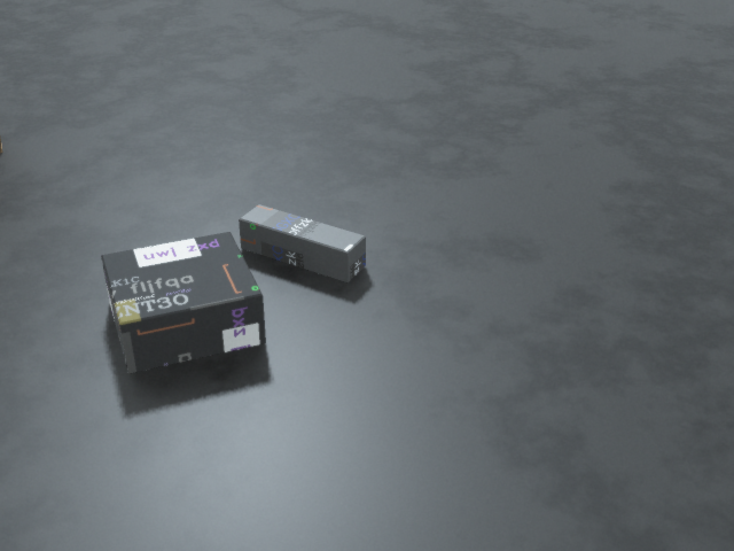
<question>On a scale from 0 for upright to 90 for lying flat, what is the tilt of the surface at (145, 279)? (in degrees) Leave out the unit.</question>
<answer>90</answer>
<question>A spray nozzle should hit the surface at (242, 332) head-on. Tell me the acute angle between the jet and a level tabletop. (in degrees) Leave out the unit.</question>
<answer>0</answer>
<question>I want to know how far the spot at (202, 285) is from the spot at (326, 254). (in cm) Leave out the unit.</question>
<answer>8.1</answer>
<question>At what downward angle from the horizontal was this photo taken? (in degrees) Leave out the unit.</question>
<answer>34</answer>
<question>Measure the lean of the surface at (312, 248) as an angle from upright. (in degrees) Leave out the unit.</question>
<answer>1</answer>
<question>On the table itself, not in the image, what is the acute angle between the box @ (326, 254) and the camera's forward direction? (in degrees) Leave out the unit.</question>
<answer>61</answer>
